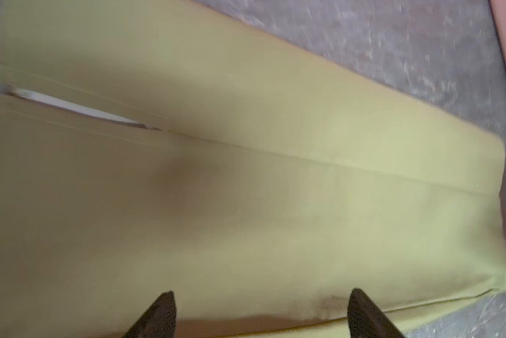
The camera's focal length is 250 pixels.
Query: Is the robot's tool lined up with the cloth near x=302, y=187, allowing 1.3 cm of error?
Result: No
Query: In the direction the gripper is pointing, how far off is the cloth near x=302, y=187? [cm] No need to be exact.
Result: 10 cm
